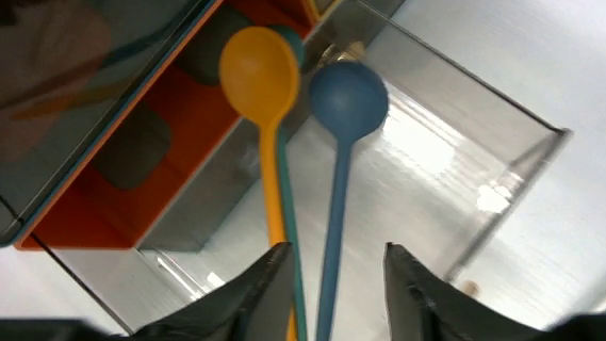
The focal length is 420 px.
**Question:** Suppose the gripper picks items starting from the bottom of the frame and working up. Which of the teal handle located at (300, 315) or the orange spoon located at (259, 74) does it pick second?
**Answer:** the orange spoon

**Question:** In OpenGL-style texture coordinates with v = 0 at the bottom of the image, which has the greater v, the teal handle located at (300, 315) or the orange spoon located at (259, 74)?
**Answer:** the orange spoon

